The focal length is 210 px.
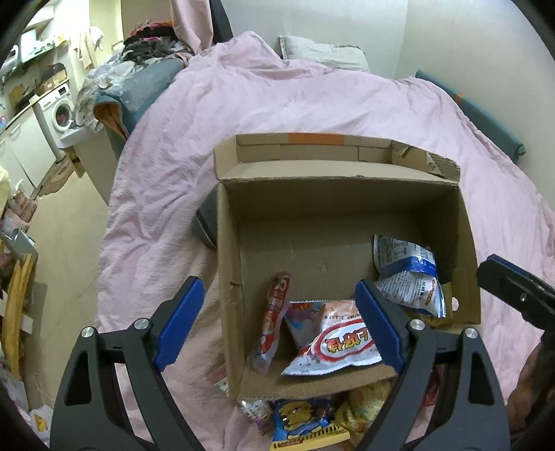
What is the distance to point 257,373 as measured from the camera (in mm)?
169

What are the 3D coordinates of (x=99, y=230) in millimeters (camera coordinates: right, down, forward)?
(-987, 43, 869)

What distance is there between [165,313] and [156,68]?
612 mm

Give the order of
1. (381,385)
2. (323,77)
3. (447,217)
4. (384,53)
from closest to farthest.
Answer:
(381,385), (447,217), (323,77), (384,53)

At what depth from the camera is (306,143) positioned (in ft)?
1.11

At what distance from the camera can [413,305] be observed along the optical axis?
0.19 metres

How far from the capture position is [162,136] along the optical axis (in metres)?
0.34

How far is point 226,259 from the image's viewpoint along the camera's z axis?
0.541 ft

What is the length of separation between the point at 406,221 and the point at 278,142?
0.783 feet

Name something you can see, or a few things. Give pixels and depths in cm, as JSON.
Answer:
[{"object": "pink duvet", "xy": [278, 111], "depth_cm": 56.6}]

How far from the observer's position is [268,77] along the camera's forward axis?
71.4 cm

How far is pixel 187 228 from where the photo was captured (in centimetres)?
30.3

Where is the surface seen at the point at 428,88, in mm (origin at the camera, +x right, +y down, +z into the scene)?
(796, -714, 754)

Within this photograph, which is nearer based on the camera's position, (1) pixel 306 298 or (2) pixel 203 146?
(1) pixel 306 298

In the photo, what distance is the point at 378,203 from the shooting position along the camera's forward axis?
9.63 inches

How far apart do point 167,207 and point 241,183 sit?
0.22 metres

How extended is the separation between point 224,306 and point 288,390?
89 millimetres

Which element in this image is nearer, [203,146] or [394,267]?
[394,267]
